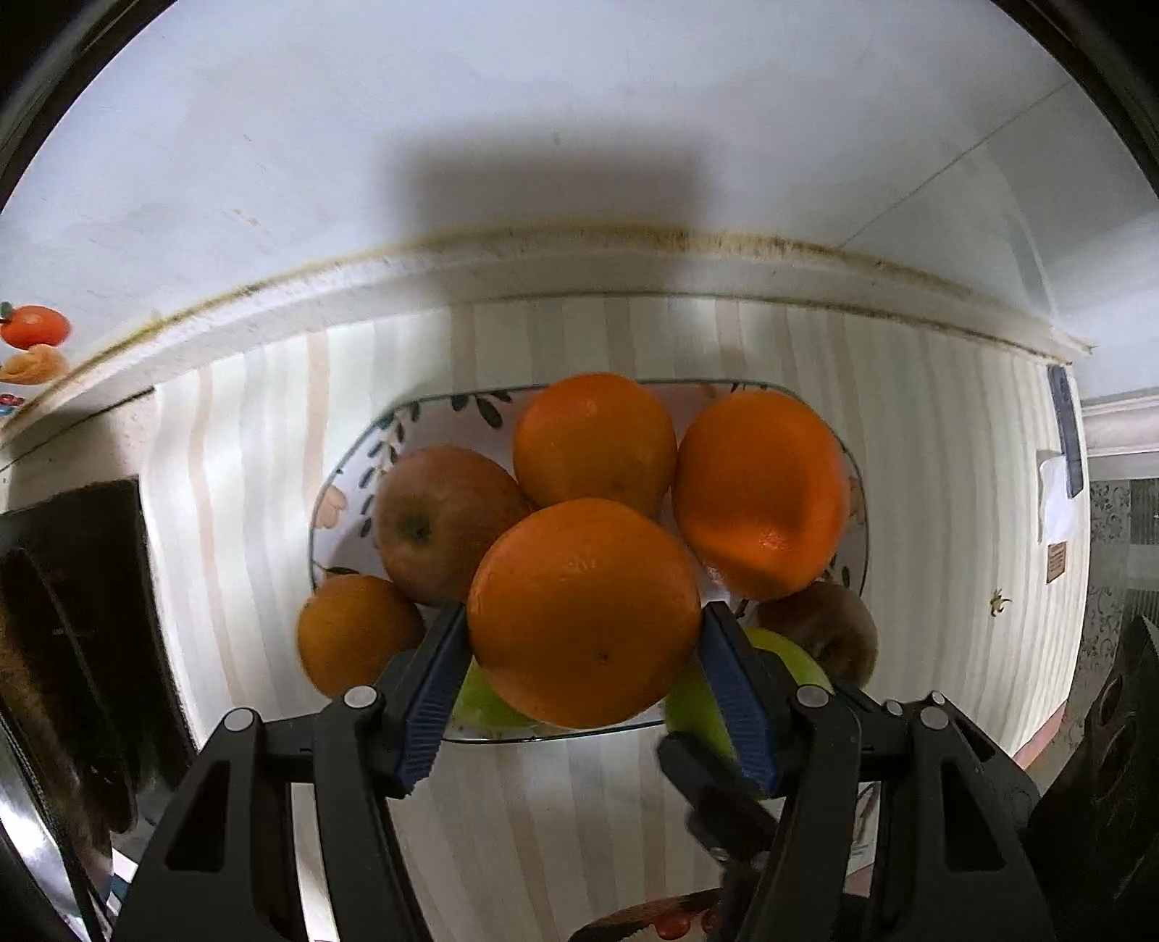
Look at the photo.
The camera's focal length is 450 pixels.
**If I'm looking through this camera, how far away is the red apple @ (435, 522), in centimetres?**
14.0 cm

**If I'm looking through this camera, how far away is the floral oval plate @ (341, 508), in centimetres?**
17.9 cm

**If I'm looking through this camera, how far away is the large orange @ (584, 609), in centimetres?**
9.7 cm

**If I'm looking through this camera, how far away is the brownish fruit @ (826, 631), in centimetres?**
15.6 cm

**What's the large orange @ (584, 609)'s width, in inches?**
2.3 in

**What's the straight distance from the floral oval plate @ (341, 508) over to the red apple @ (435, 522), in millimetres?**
72 mm

